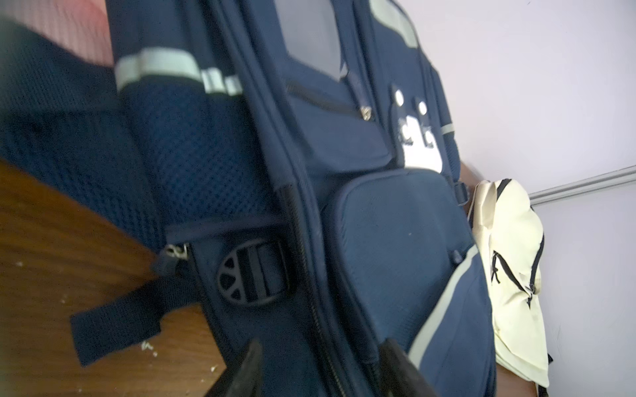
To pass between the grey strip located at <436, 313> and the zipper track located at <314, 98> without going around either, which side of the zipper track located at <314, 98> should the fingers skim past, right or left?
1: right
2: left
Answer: 1
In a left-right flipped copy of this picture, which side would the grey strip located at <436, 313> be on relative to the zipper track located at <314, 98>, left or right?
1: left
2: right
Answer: 1
